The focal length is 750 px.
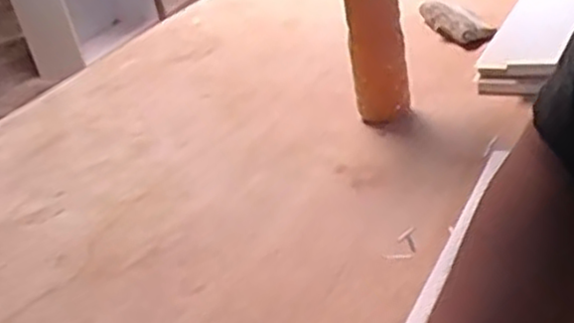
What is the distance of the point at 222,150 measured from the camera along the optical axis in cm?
119.2

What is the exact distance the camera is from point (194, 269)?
3.055 feet

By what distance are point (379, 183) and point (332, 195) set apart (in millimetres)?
68

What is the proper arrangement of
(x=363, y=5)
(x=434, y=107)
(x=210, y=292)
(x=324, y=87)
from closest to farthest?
(x=210, y=292) → (x=363, y=5) → (x=434, y=107) → (x=324, y=87)

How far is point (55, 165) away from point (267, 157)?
0.351 meters

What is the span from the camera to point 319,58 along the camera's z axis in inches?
56.10

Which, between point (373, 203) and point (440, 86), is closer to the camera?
point (373, 203)

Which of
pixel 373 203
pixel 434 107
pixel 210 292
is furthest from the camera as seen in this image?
pixel 434 107

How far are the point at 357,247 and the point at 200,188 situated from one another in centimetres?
29.4

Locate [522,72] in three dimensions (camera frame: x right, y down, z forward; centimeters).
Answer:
(37.7, -14.3, 118.6)

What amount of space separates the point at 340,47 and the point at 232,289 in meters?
0.685

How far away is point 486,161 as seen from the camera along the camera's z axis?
1.000 metres

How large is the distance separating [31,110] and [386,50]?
0.722 m

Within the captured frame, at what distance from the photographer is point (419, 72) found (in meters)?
1.394

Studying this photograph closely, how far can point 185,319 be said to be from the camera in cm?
85.1

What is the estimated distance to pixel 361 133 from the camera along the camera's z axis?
1166 mm

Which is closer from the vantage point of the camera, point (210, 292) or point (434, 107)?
point (210, 292)

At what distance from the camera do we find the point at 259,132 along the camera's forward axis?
125.7 centimetres

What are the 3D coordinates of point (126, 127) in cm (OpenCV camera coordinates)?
(-27.8, -5.8, 133.5)

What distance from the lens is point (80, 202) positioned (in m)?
1.130

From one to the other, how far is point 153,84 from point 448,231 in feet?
2.608

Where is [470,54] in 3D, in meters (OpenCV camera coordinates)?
(0.338, -0.197, 1.377)

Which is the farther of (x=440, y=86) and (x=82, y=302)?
(x=440, y=86)
